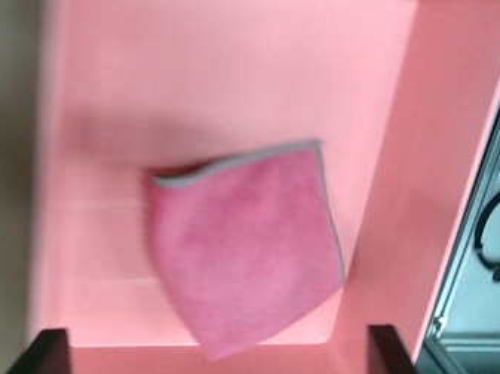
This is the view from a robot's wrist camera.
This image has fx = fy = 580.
**Where in the image do you see a pink bin, and how far from the camera (in mm)?**
<454, 159>, 356 mm

**Point to a magenta cloth.**
<248, 248>

